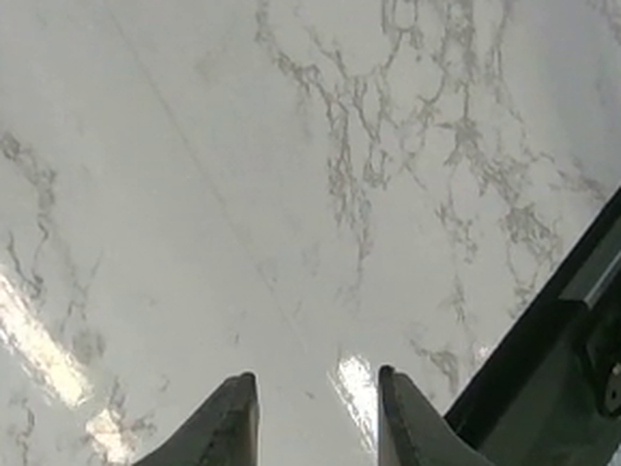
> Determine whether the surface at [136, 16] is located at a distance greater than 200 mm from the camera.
Yep.
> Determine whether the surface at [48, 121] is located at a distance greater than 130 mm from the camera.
Yep.
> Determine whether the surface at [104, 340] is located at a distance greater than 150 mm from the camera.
Yep.
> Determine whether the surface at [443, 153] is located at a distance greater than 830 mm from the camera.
Nope.
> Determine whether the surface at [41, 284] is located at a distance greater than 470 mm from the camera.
Nope.
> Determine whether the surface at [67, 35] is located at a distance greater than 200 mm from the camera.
Yep.
